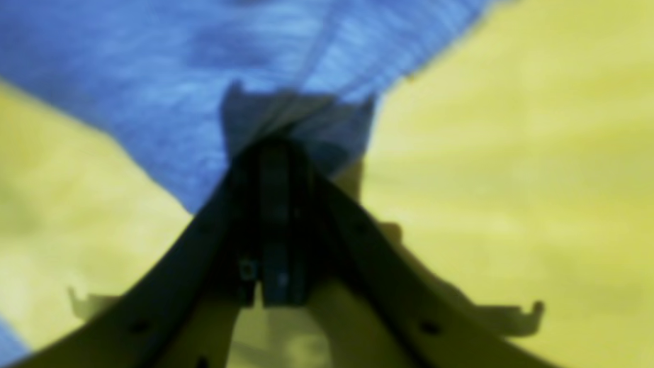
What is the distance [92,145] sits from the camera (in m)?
0.138

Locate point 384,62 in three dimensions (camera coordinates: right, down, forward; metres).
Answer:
(0.017, -0.038, 0.126)

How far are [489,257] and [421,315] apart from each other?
0.373 feet

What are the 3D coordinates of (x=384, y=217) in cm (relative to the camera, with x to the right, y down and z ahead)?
(2.2, 1.3, 15.8)

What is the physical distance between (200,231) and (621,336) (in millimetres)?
190

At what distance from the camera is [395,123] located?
0.479ft

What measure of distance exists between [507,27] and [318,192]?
9.2cm

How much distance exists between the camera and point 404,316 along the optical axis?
0.064m

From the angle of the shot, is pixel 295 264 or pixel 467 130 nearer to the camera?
pixel 295 264

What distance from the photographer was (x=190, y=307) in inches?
2.45

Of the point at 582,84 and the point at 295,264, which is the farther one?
the point at 582,84

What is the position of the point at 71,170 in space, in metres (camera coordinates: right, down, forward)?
(-0.101, -0.005, 0.141)

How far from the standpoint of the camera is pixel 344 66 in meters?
0.125

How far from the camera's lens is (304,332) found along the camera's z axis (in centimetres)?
17.2

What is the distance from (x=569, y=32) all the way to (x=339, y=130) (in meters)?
0.083

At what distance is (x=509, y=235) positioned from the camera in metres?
0.164

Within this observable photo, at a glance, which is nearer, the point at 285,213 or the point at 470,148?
the point at 285,213

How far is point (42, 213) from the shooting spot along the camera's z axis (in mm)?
145

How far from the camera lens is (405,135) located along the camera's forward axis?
0.148 meters

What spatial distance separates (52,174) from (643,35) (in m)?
0.218
